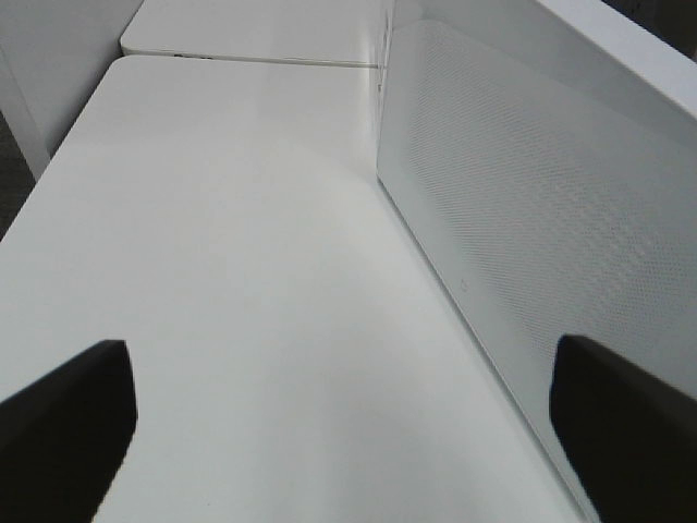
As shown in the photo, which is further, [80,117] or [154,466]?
[80,117]

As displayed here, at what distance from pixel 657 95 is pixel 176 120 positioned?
50.8 centimetres

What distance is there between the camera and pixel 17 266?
0.465 meters

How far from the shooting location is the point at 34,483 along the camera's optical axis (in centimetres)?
8.4

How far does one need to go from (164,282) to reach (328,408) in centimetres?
17.8

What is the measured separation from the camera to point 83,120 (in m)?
0.607

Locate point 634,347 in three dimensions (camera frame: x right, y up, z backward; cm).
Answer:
(13.8, -5.2, -26.1)

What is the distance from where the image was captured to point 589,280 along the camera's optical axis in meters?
0.281

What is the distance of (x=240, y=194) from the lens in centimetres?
52.9

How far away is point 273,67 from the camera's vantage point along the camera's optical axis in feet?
2.243

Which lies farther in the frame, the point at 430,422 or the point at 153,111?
the point at 153,111

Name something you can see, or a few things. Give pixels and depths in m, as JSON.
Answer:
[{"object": "microwave door", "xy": [522, 218], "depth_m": 0.325}]

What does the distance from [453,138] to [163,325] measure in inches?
10.39

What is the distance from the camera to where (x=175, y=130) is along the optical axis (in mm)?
596

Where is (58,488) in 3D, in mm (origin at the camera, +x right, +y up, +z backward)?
(-48, -42, -91)

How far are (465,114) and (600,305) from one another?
0.494 feet

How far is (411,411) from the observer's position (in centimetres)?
38.0

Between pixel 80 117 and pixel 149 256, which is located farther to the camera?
pixel 80 117
